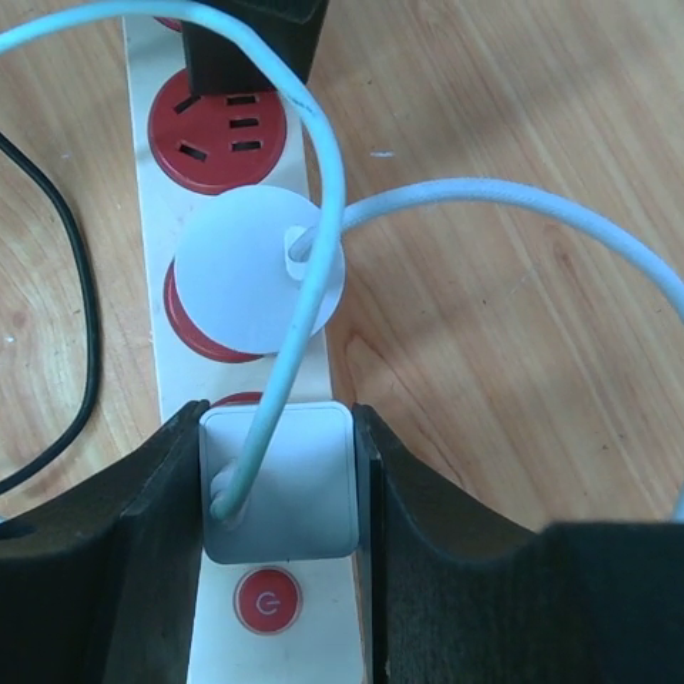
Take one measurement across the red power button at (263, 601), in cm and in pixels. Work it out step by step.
Actual span ≈ 1.6 cm
Edges: (235, 601), (299, 601)
Span in the image = 299 − 235 = 64 px
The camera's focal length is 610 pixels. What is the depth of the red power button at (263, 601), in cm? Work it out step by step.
Distance = focal length × actual span ÷ span in the image = 610 × 1.6 ÷ 64 = 15.2 cm
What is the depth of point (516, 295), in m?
0.185
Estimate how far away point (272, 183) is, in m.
0.160
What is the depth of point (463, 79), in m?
0.190
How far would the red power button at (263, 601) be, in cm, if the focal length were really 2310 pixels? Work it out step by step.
Distance = focal length × actual span ÷ span in the image = 2310 × 1.6 ÷ 64 = 57.8 cm
